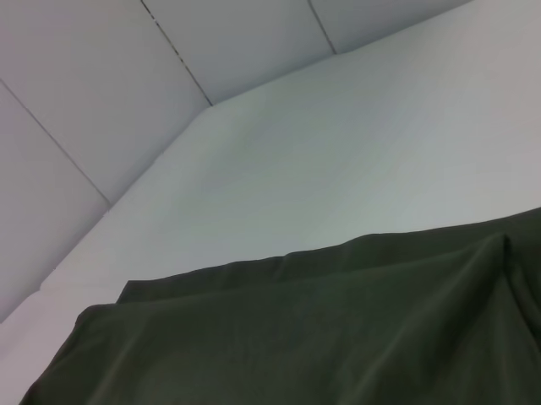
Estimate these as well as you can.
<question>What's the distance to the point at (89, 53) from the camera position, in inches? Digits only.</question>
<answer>41.1</answer>
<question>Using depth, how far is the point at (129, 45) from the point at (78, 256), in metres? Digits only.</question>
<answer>0.489</answer>
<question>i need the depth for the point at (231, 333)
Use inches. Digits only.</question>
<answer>18.7</answer>
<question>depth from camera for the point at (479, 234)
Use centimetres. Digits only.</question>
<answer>39.8</answer>
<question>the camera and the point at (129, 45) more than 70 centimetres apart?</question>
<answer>Yes</answer>
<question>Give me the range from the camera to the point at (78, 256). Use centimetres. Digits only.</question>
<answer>90.0</answer>
